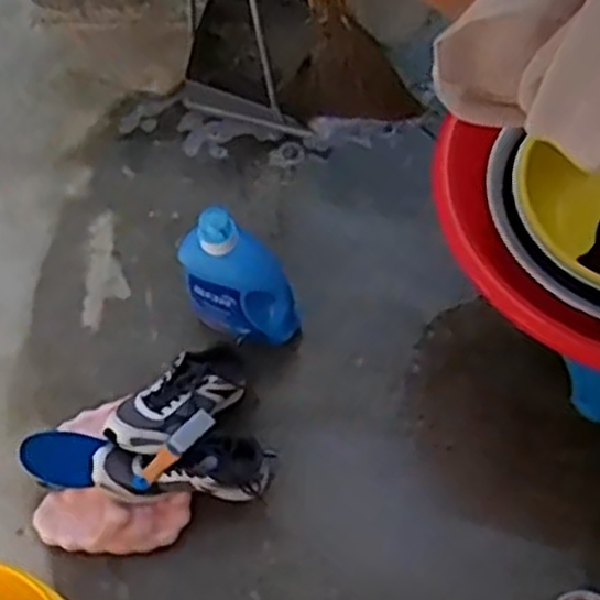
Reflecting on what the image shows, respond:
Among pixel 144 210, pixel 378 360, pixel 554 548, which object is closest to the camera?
pixel 554 548

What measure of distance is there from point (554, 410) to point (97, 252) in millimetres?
920

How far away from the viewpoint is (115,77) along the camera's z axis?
198.7 centimetres

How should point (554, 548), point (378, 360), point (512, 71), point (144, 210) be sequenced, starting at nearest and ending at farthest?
point (512, 71)
point (554, 548)
point (378, 360)
point (144, 210)

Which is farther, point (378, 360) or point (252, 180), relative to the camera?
point (252, 180)

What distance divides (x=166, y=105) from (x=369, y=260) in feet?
1.836

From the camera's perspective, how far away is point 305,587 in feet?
4.519

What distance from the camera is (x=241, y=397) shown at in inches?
59.64

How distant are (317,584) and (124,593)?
1.004ft

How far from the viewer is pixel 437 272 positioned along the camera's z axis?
1.634m

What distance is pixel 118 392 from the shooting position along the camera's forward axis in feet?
5.044

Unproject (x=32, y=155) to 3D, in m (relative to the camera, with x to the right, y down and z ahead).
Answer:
(-0.553, -0.298, 1.814)

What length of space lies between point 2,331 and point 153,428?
1.608ft

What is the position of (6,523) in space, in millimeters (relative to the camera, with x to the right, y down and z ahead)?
(-482, 367, 1441)

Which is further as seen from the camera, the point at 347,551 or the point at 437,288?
the point at 437,288

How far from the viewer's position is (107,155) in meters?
1.850

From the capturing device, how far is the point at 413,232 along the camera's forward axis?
188.5cm

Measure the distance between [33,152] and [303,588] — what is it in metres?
1.041

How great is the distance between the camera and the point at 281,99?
1814mm

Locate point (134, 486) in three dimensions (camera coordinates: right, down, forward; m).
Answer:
(-0.254, 0.287, 1.346)

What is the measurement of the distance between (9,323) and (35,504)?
0.399 meters

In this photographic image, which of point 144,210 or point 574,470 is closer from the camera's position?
point 574,470

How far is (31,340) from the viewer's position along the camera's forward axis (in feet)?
5.282
